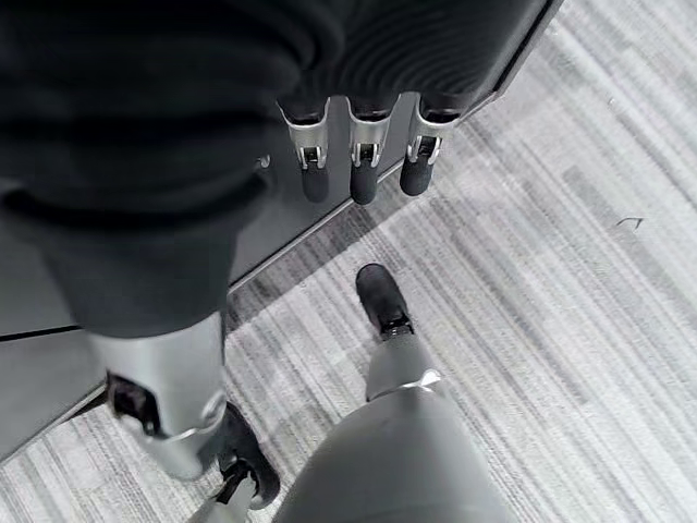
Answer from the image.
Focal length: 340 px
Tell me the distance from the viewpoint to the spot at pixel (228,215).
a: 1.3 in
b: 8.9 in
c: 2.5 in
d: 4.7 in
c
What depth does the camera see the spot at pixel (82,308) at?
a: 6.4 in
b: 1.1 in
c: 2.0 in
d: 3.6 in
d
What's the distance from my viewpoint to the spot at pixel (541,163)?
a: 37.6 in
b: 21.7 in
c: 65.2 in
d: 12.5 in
b
